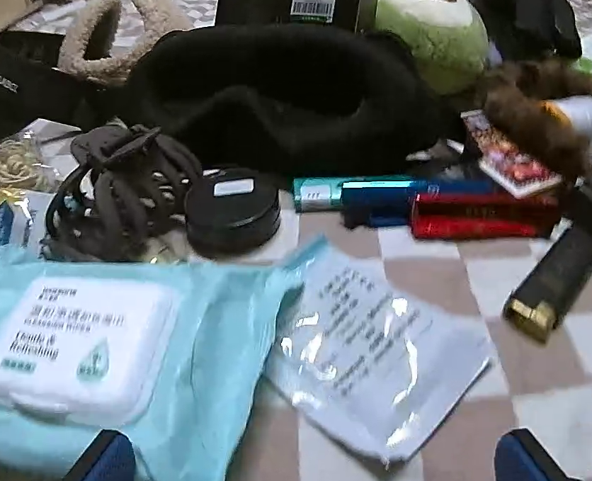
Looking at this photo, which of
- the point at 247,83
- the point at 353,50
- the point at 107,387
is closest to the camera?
the point at 107,387

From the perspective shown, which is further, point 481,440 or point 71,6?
point 71,6

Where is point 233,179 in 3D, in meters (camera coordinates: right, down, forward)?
(-0.032, -0.032, 0.223)

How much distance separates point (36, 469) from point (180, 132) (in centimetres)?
19.7

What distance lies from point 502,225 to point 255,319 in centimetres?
13.4

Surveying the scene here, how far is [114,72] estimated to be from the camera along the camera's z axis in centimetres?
31.3

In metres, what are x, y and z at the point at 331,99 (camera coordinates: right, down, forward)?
(0.019, -0.079, 0.235)

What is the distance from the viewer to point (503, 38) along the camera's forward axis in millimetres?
305

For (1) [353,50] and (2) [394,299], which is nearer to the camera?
(2) [394,299]

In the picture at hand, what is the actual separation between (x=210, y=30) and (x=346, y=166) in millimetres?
126

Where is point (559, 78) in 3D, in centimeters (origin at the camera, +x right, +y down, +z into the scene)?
(20.5, -13.8, 28.6)

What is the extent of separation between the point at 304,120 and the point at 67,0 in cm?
90.8

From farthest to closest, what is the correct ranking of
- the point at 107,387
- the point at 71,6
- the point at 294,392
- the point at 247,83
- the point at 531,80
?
the point at 71,6
the point at 531,80
the point at 247,83
the point at 294,392
the point at 107,387

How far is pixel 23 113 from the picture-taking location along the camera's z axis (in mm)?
293

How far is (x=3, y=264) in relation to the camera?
0.168 metres

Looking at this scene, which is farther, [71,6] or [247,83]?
[71,6]

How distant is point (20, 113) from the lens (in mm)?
292

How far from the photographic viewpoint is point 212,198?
0.695 ft

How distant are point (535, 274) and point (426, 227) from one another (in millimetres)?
57

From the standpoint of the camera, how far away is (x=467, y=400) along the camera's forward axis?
0.451 feet

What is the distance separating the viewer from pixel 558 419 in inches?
5.01

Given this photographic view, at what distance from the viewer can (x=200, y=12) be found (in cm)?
57.7

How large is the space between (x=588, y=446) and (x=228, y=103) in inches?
9.54
